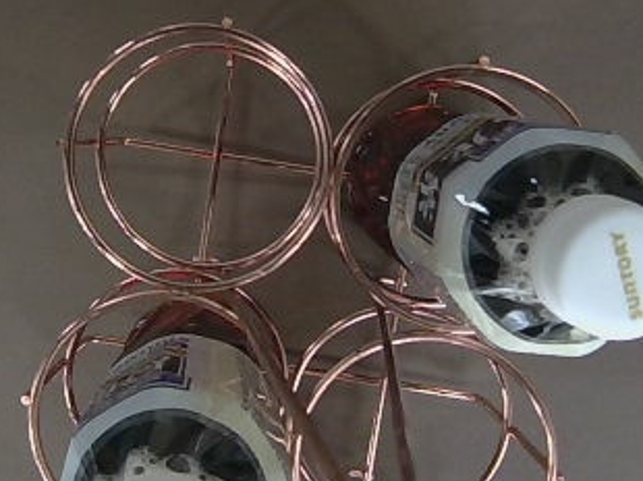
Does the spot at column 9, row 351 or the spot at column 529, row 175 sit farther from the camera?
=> the spot at column 9, row 351
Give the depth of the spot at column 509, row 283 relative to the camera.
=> 245 mm
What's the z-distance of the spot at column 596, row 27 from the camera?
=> 415 mm
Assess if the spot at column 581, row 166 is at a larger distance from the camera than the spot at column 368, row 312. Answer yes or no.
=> no
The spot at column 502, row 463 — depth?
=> 447 mm
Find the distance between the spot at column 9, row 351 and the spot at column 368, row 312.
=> 169 mm
